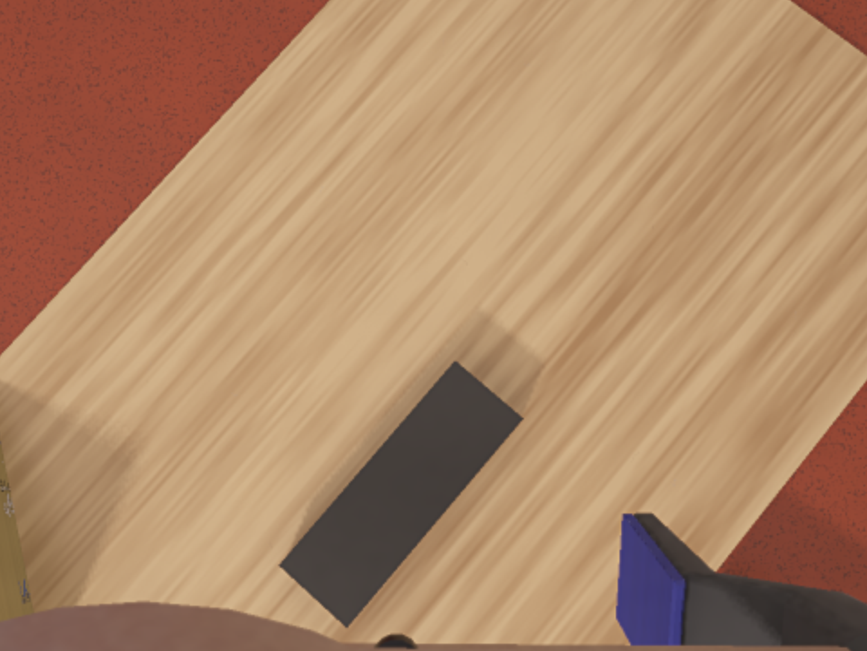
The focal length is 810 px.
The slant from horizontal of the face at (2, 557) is 90 degrees.
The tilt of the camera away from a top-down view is 10 degrees.
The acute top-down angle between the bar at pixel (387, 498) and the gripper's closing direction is 50 degrees.
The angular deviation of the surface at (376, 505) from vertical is 90 degrees.
